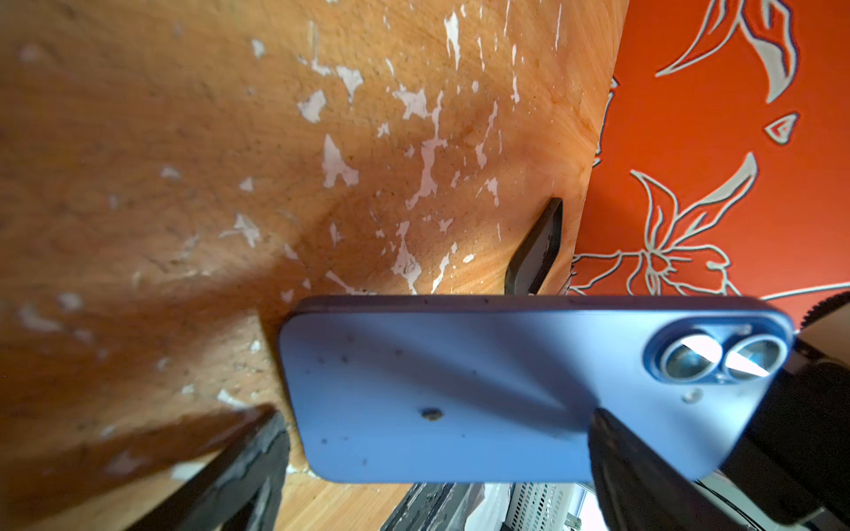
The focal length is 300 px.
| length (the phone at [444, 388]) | 0.147 m |
